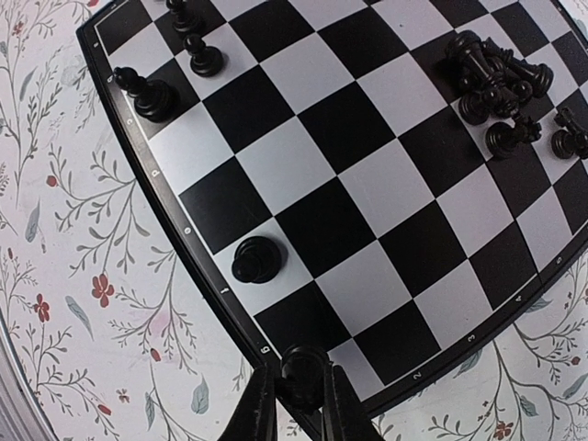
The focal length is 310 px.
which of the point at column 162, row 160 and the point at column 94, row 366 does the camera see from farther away Between the point at column 162, row 160 and the point at column 94, row 366, the more distant from the lens is the point at column 94, row 366.
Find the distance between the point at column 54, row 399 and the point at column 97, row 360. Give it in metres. A straight line from the point at column 54, row 399 to the point at column 97, row 360 would be 0.073 m long.
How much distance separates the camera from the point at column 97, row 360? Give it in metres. Relative to the camera, the point at column 97, row 360 sits at a depth of 0.155 m.
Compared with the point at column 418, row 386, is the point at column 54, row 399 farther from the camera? Yes
